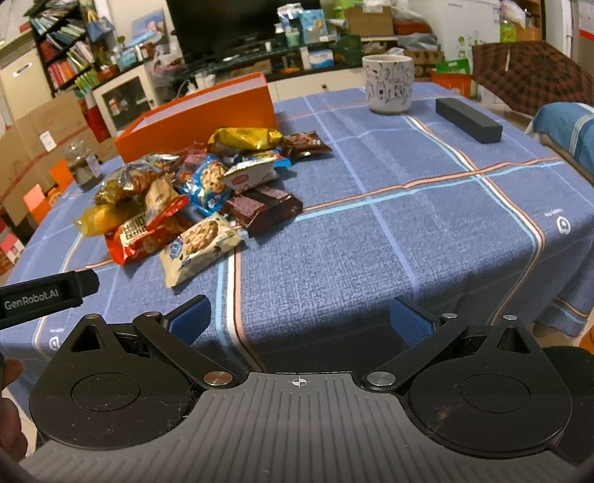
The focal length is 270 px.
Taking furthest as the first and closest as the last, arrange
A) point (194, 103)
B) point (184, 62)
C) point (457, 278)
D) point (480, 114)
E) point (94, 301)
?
point (184, 62)
point (194, 103)
point (480, 114)
point (94, 301)
point (457, 278)

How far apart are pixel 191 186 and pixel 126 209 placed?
3.88 inches

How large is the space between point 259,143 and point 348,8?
1710 millimetres

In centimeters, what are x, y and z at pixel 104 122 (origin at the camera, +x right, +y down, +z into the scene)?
(-144.7, -79.6, 150.5)

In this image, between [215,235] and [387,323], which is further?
[215,235]

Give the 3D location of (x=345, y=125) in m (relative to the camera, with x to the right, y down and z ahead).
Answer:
(0.072, -0.186, 0.458)

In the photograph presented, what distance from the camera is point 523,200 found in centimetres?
25.0

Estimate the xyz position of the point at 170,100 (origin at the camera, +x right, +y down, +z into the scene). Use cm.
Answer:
(-91.3, -89.9, 157.9)

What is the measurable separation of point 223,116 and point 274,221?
235 mm

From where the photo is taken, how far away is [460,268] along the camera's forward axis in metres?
0.21

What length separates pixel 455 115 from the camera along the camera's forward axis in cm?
39.9

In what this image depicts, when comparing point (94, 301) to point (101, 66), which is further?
point (101, 66)

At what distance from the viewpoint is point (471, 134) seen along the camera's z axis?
370 millimetres

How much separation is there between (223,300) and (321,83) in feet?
5.22

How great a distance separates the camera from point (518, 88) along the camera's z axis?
120.4 cm

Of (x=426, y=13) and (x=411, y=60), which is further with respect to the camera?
(x=426, y=13)

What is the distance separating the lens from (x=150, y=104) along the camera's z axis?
1.51 metres

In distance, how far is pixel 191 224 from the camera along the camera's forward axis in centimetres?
31.9

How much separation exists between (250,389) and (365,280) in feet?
0.59

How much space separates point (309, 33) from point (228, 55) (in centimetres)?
55.9

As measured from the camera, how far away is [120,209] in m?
0.30

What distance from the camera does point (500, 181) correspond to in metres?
0.28

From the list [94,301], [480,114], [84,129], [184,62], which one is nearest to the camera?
[94,301]
